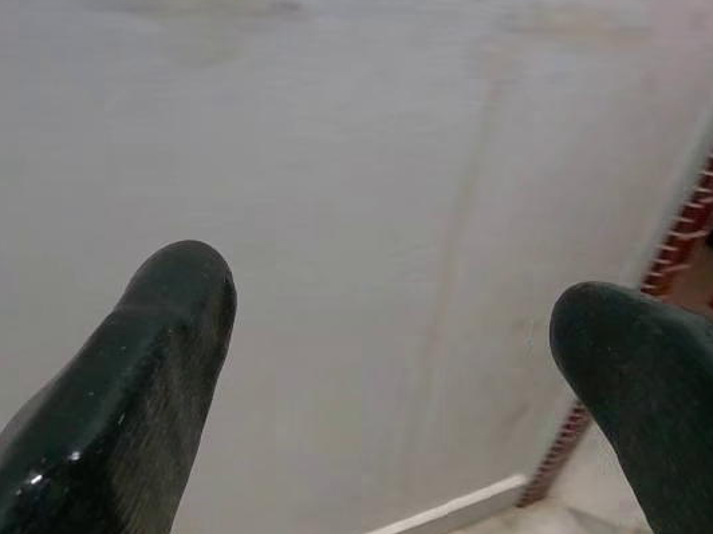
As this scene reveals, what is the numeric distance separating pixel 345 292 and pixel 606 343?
1.353ft

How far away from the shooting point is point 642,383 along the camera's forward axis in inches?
3.09

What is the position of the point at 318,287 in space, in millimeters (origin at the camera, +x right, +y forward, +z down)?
(-34, 481, 18)

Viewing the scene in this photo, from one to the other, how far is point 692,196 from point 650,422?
0.646m

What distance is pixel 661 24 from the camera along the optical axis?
486mm

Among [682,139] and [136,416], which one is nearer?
[136,416]

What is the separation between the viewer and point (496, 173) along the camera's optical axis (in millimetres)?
495

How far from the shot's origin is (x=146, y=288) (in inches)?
3.24

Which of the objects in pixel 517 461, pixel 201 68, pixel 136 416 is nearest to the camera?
pixel 136 416

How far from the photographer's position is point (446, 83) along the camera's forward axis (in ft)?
1.389

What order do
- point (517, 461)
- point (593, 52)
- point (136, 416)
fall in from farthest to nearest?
point (517, 461), point (593, 52), point (136, 416)

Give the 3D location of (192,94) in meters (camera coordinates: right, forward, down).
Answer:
(-0.106, 0.349, -0.112)

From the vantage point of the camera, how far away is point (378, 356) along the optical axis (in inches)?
22.52

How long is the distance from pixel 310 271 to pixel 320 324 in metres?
0.064

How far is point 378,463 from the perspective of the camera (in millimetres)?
709

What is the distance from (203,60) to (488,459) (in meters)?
0.730

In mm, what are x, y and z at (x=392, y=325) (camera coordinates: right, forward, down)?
(35, 552, 60)

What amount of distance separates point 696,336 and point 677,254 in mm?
690

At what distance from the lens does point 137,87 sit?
333mm

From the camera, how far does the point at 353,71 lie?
0.387 m

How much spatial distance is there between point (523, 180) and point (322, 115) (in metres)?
0.221

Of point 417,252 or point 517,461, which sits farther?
point 517,461

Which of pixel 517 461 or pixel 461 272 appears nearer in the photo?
pixel 461 272
